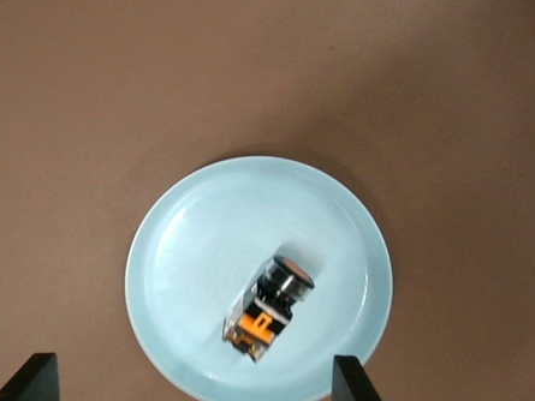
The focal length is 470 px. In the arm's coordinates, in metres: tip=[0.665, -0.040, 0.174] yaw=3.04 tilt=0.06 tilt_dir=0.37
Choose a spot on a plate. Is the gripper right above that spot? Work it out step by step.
Plate: pixel (198, 271)
Going straight down, the gripper lands at: (222, 264)
Gap right in the picture ≈ -0.017 m
Gap up in the picture ≈ -0.006 m
Picture right, in the arm's axes = (cos(yaw), sin(yaw)) = (cos(3.04), sin(3.04)) = (-0.995, 0.101)
Picture up, in the arm's axes = (-sin(yaw), cos(yaw)) = (-0.101, -0.995)
Move = gap right × picture right + gap up × picture up = -0.017 × (-0.995, 0.101) + (-0.006) × (-0.101, -0.995) = (0.018, 0.004) m
Goal = tip + move = (0.665, -0.040) + (0.018, 0.004) = (0.683, -0.036) m
Length of the move = √(0.018² + 0.004²) = 0.018 m
Lined up (within 0.02 m)? 0.018 < 0.02, so yes
